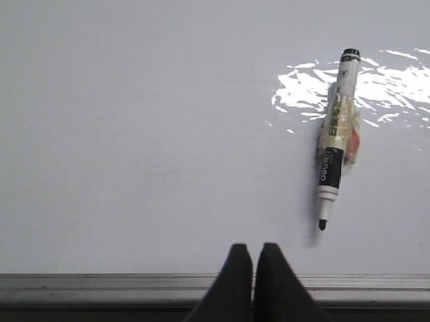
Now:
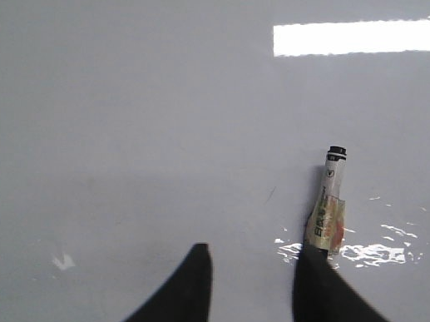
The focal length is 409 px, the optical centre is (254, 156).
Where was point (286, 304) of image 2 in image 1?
[300, 218]
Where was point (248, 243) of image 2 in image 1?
[257, 155]
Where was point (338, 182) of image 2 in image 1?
[352, 82]
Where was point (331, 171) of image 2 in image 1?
[345, 71]
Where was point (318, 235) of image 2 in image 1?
[333, 134]
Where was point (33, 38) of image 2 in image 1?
out of view
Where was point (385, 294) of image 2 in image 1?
[410, 209]
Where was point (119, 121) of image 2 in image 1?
[124, 40]
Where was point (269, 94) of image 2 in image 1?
[277, 16]
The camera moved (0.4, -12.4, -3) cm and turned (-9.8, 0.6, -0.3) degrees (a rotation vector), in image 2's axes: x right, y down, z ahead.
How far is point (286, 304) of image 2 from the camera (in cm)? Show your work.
Same point in image 1: (300, 218)
Lens distortion: small
Corrected for the turn = (300, 218) rotated by (9.8, -0.6, 0.3) degrees = (295, 148)
Shift in y = 148 - 304 = -156 px
Pixels from centre = 148 - 156 = -8 px
Depth = (focal length * move down - pixels from centre * move ahead) / shift = (409 * (-12.4) - (-8) * (-3)) / (-156) = (-5071.6 - 24) / (-156) = -5095.6 / (-156) = 32.7 cm
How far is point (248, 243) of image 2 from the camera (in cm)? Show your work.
Same point in image 1: (257, 155)
Lens distortion: small
Corrected for the turn = (257, 155) rotated by (9.8, -0.6, 0.3) degrees = (253, 84)
Shift in y = 84 - 243 = -159 px
Pixels from centre = 84 - 156 = -72 px
Depth = (focal length * move down - pixels from centre * move ahead) / shift = (409 * (-12.4) - (-72) * (-3)) / (-159) = (-5071.6 - 216) / (-159) = -5287.6 / (-159) = 33.3 cm
